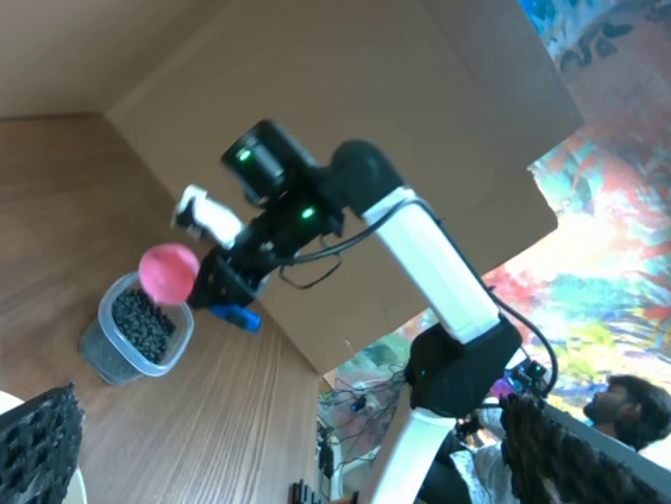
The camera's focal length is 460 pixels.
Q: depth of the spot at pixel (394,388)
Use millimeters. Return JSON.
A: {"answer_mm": 3106}
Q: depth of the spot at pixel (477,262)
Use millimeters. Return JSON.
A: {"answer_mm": 1065}
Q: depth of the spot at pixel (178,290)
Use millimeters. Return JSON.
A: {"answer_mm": 533}
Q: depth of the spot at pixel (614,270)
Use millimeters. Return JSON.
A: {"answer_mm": 2977}
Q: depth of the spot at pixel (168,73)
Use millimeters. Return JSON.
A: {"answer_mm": 919}
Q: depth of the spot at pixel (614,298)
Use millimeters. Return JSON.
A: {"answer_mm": 3048}
